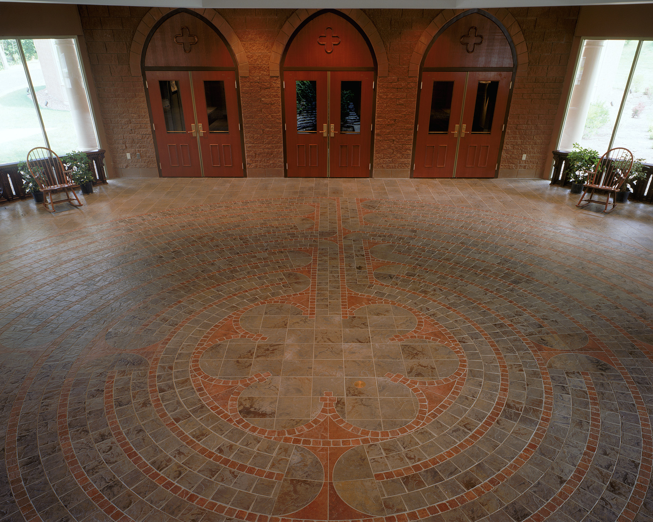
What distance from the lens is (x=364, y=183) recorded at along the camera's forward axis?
9.06 m

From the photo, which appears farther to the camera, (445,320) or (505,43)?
(505,43)

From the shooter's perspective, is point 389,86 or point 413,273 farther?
point 389,86

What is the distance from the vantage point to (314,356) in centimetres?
400

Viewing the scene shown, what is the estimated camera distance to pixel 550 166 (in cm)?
921

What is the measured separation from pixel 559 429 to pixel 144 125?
8.93m

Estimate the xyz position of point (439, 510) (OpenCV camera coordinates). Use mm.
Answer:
(688, 1518, 2639)

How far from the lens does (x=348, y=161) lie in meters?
9.26

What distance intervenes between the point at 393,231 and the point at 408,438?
3.97 metres

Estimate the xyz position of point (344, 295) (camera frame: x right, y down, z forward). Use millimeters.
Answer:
(205, 397, 5012)

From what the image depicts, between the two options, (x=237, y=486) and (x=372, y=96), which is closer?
(x=237, y=486)

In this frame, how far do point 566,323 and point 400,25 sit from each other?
21.1 ft

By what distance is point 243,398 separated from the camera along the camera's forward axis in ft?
11.6

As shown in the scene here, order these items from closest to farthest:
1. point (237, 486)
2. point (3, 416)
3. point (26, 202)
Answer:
point (237, 486)
point (3, 416)
point (26, 202)

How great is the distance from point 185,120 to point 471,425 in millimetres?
8113

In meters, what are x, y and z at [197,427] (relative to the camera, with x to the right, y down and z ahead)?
(-0.97, 1.24, 3.25)

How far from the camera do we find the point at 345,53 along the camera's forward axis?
333 inches

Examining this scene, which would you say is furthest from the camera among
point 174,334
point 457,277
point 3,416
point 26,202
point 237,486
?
point 26,202

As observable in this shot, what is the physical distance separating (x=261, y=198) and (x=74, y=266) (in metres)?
3.45

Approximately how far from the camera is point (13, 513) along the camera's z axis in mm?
2617

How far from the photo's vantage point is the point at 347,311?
471 cm

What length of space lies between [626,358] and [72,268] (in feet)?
20.5

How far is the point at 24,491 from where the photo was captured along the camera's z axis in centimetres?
275
